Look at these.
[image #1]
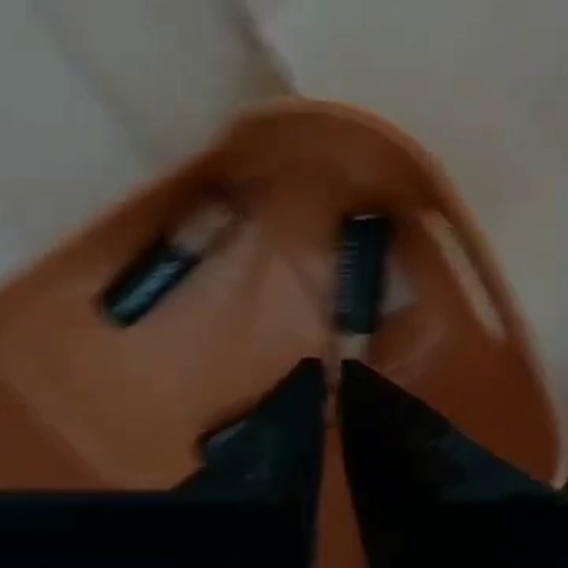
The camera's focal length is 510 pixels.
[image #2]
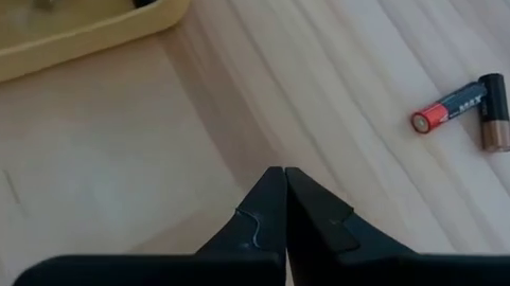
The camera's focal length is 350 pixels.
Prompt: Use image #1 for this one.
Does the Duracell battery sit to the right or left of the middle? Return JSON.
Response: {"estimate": "left"}

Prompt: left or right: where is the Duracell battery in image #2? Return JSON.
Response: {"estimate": "right"}

